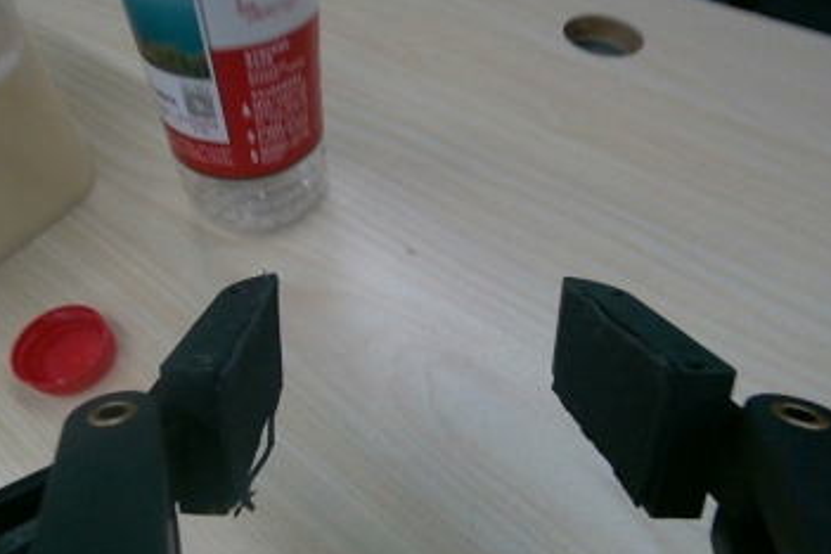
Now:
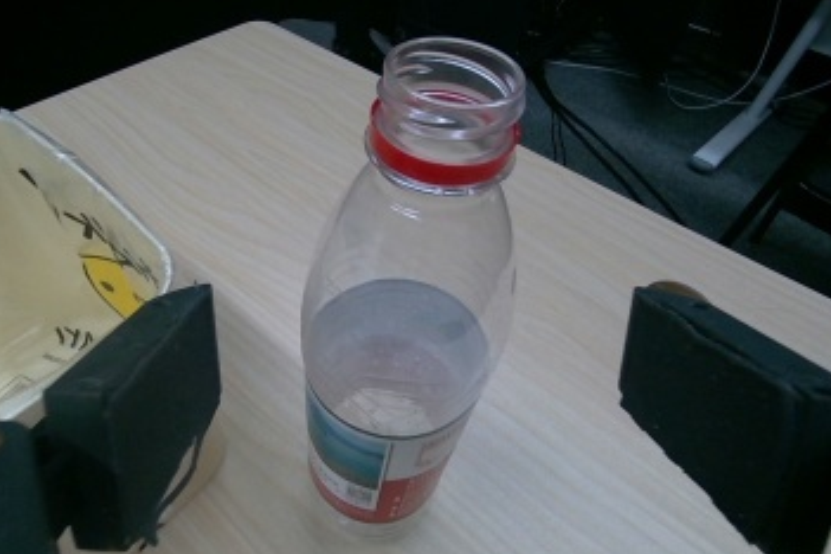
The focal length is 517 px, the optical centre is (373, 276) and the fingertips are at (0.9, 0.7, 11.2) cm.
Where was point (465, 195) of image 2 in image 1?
out of view
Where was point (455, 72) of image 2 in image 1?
out of view
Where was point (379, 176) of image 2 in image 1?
out of view
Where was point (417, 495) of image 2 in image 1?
[275, 118]
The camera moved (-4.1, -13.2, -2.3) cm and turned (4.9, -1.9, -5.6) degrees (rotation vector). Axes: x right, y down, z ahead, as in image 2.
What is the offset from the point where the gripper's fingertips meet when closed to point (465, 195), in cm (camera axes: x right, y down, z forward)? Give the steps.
Same point in image 1: out of view, so can't triangulate
Depth: about 12.2 cm
Right of the camera = (x - centre x) * depth / focal length = (465 - 373) * 12.2 / 517 = 2.2 cm
Down from the camera = (y - centre y) * depth / focal length = (195 - 276) * 12.2 / 517 = -1.9 cm
Offset = (right, down, depth) - fingertips = (2.2, -1.9, 12.2) - (0.9, 0.7, 11.2) = (1.3, -2.6, 1.0) cm
Between the fingers? no
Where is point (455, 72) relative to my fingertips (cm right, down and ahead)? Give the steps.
Same point in image 1: out of view, so can't triangulate
Depth: about 12.0 cm
Right of the camera = (x - centre x) * depth / focal length = (455 - 373) * 12.0 / 517 = 1.9 cm
Down from the camera = (y - centre y) * depth / focal length = (72 - 276) * 12.0 / 517 = -4.7 cm
Offset = (right, down, depth) - fingertips = (1.9, -4.7, 12.0) - (0.9, 0.7, 11.2) = (1.0, -5.4, 0.8) cm
Between the fingers? no
